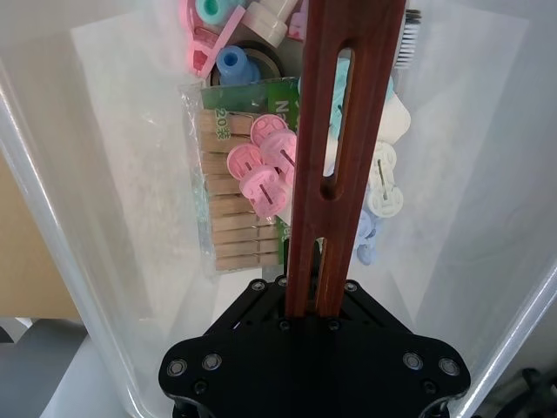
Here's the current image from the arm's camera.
depth of the spot at pixel (435, 160)
1. 26.5 centimeters
2. 12.3 centimeters

1.

Tell me the distance from the viewpoint to the spot at pixel (441, 239).
1. 30.5 centimeters
2. 14.5 centimeters

1.

How far away from the viewer does the spot at pixel (456, 131) sit?
1. 40.4 centimeters
2. 25.3 centimeters

2.

What's the camera-distance offset of the spot at pixel (97, 387) beyond the spot at pixel (446, 67)?
1. 27.7 centimeters
2. 13.1 centimeters
3. 6.2 centimeters

1.

does the spot at pixel (214, 252) exceed 10 centimeters in distance from the camera
1. No
2. Yes

2.

Compute the norm of the vector from the spot at pixel (214, 246) to the spot at pixel (97, 387).
1. 65.0 centimeters
2. 39.6 centimeters

2.

If I'm looking through this camera, how far away is the spot at pixel (214, 246)?
1. 53.2 centimeters
2. 27.6 centimeters
3. 14.4 centimeters

2.

